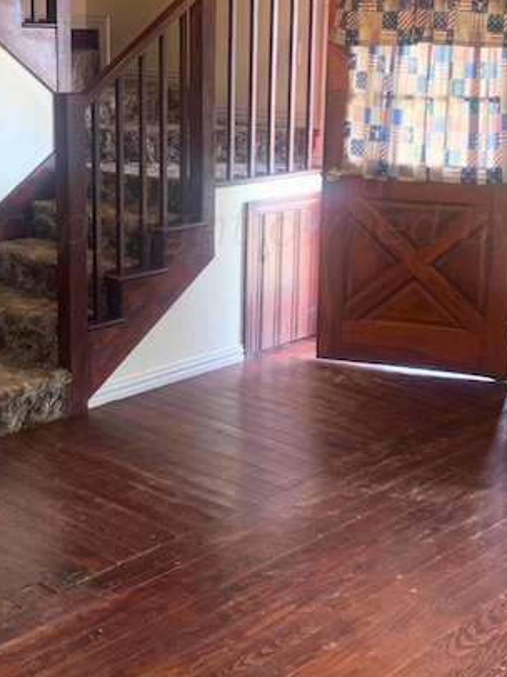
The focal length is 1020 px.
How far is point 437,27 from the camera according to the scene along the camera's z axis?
179 inches

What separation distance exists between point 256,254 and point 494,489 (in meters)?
1.89

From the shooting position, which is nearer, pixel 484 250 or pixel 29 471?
pixel 29 471

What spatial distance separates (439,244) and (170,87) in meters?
2.11

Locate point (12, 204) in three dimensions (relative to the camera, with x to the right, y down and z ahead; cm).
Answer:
(-122, -68, 509)

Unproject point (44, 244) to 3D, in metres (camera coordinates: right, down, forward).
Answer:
(-1.03, -0.46, 4.97)

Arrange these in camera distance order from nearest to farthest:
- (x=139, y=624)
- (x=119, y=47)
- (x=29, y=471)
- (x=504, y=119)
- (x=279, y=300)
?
(x=139, y=624) < (x=29, y=471) < (x=504, y=119) < (x=279, y=300) < (x=119, y=47)

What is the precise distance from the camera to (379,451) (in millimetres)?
4139

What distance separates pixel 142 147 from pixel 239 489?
1.57 metres

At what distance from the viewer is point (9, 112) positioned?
16.2 ft

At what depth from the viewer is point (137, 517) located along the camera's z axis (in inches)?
139

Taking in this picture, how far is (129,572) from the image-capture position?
316 cm

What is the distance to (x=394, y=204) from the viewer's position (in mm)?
4927

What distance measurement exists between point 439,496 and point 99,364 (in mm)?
1596

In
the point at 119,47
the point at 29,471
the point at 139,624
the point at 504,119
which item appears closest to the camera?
the point at 139,624

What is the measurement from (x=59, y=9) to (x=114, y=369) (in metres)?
1.85

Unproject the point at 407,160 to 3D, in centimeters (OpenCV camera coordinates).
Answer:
(73, -84, 482)

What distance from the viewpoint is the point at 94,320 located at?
4.46 metres

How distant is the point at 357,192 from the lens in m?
4.97

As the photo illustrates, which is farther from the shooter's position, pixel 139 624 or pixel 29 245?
pixel 29 245

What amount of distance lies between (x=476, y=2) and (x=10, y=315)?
2.50 m

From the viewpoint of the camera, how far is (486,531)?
3.49 m

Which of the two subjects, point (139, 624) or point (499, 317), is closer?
point (139, 624)
